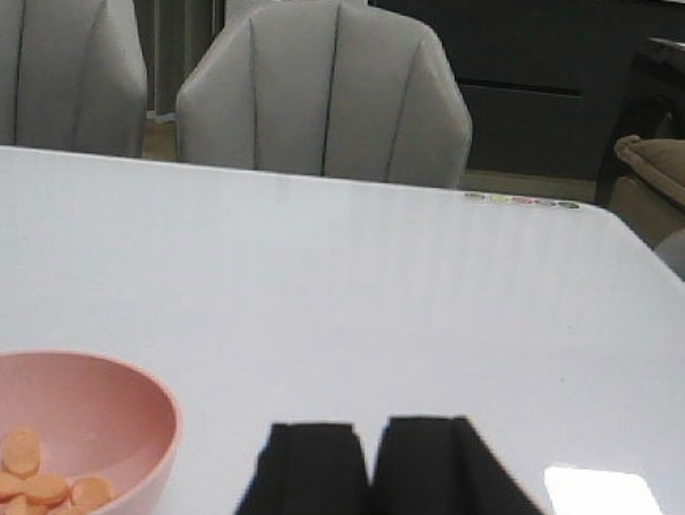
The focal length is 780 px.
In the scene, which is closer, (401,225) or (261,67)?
(401,225)

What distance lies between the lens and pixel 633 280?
0.728 m

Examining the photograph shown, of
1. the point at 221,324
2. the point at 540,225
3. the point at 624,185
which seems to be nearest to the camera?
the point at 221,324

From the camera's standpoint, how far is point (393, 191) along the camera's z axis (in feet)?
2.981

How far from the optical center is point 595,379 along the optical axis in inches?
21.45

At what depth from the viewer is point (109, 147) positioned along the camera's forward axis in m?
1.281

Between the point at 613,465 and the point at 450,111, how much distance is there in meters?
0.851

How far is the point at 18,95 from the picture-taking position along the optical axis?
1358 millimetres

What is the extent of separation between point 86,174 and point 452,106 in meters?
0.612

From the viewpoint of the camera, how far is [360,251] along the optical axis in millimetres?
723

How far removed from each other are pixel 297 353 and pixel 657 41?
190.6cm

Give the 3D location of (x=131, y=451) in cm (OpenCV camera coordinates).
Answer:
(-10.4, 9.6, 38.6)

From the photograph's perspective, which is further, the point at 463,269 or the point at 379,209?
the point at 379,209

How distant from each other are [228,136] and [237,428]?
2.907 feet

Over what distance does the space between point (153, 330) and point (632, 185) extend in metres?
1.326

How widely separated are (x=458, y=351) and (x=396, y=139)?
0.784 metres

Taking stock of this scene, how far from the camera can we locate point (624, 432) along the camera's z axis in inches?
19.17

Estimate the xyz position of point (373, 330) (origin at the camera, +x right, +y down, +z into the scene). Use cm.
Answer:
(2.3, 5.5, 57.8)

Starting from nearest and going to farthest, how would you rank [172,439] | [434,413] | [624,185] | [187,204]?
[172,439]
[434,413]
[187,204]
[624,185]

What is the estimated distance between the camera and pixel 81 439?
395mm

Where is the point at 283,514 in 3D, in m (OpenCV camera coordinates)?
(-0.007, 0.029, 0.088)

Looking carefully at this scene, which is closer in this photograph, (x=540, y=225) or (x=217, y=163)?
(x=540, y=225)

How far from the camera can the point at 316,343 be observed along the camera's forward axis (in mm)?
550
